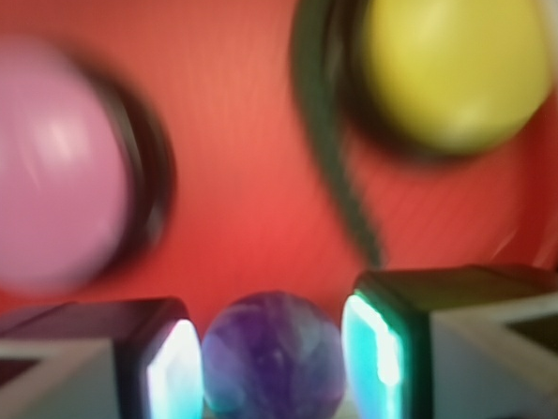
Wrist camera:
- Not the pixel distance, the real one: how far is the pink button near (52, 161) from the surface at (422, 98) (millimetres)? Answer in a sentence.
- The distance separating the pink button near (52, 161) and the surface at (422, 98) is roughly 113mm.
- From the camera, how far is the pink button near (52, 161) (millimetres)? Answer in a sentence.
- The z-distance from the camera to the pink button near (52, 161) is 83mm.
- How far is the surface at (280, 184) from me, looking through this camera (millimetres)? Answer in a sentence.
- The distance from the camera to the surface at (280, 184) comes out to 122mm.
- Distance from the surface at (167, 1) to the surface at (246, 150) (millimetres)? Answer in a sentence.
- The straight-line distance between the surface at (246, 150) and the surface at (167, 1) is 63mm.
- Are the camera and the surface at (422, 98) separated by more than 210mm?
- Nope
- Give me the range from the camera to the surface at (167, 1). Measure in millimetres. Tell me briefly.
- The scene depth at the surface at (167, 1) is 110mm.
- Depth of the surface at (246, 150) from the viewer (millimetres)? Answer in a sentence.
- The surface at (246, 150) has a depth from the camera of 120mm.
